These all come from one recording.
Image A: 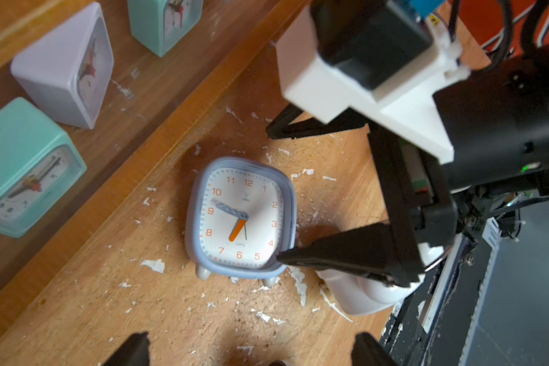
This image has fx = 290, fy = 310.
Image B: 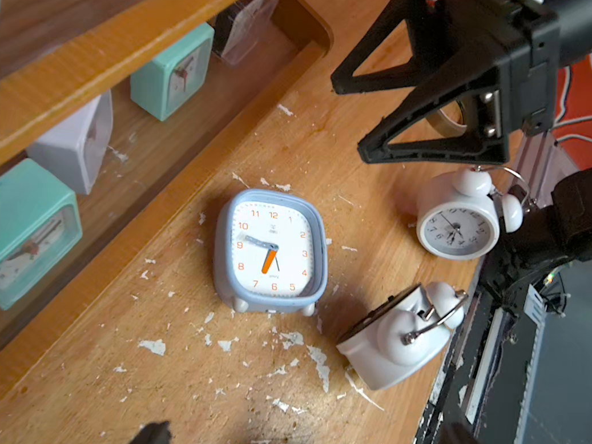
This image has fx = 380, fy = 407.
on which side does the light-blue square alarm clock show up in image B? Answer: Left
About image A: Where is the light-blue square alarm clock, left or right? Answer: Left
